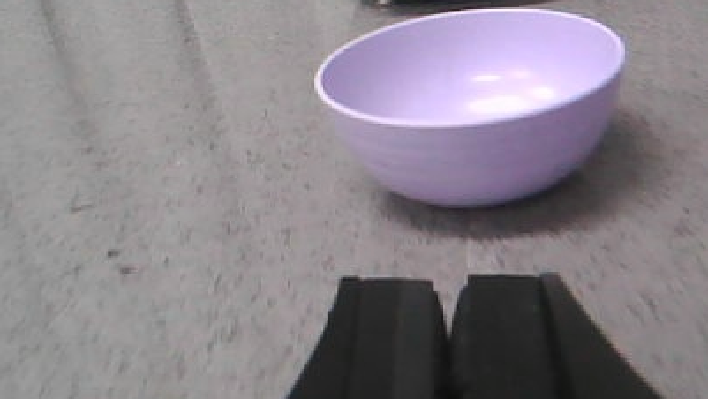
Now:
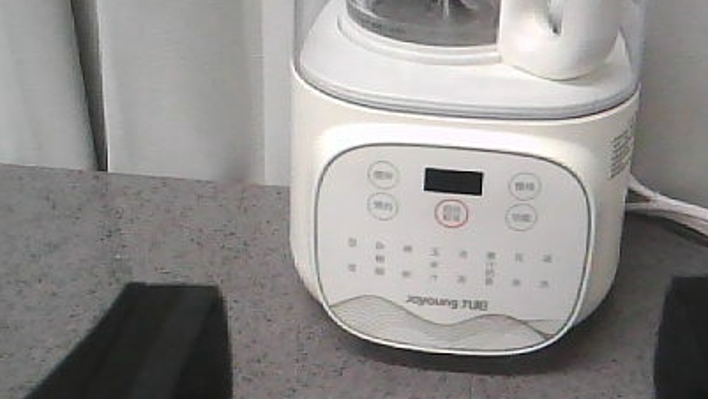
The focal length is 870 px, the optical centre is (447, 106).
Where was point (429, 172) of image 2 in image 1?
out of view
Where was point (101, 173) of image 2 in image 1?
out of view
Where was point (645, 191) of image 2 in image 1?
out of view
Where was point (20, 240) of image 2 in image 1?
[117, 14]
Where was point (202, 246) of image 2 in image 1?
out of view
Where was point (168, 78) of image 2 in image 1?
out of view
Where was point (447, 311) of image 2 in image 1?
out of view
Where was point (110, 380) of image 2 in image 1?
on the gripper
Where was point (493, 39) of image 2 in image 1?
out of view
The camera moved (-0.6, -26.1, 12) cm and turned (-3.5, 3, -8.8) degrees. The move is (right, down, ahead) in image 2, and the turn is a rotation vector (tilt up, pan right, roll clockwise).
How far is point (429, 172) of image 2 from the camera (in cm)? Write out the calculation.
In image 1: out of view, so can't triangulate
Depth ≈ 44.4 cm
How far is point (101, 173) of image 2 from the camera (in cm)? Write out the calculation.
In image 1: out of view, so can't triangulate
Depth ≈ 68.3 cm
